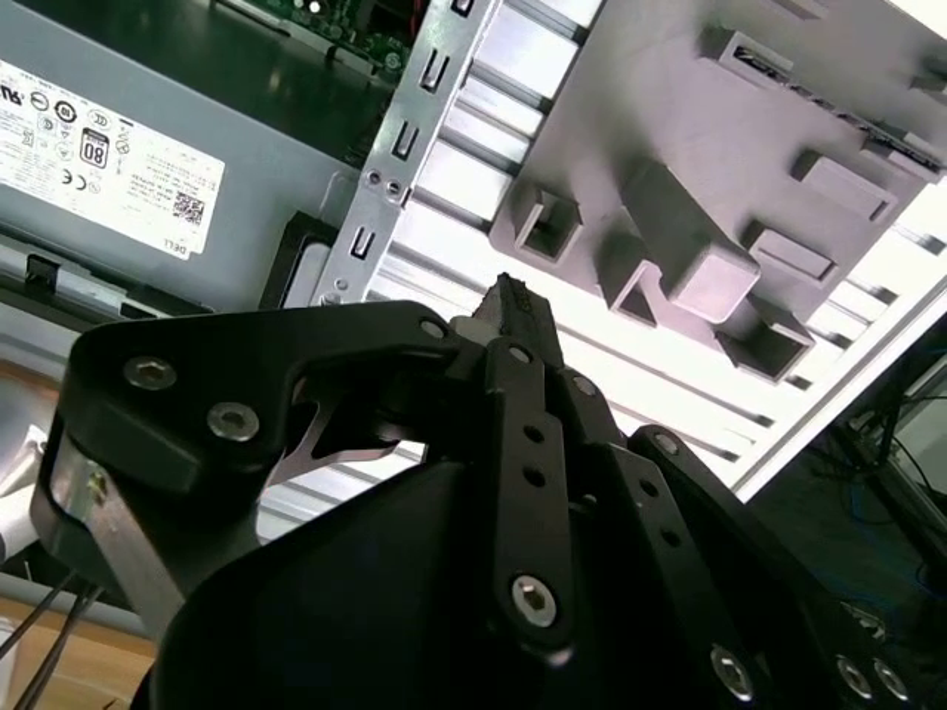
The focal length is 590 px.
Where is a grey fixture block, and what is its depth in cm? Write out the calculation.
Position in the image: (817, 170)
Edge pixels: (798, 161), (890, 213)
Span in the image = √((890 − 798)² + (213 − 161)²) = 106 px
Physical span ≈ 6.3 cm
Distance = focal length × physical span / span in the image = 590 × 6.3 / 106 = 35.1 cm
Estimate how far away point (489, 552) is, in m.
0.067
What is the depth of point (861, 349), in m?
0.405
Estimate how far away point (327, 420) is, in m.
0.104
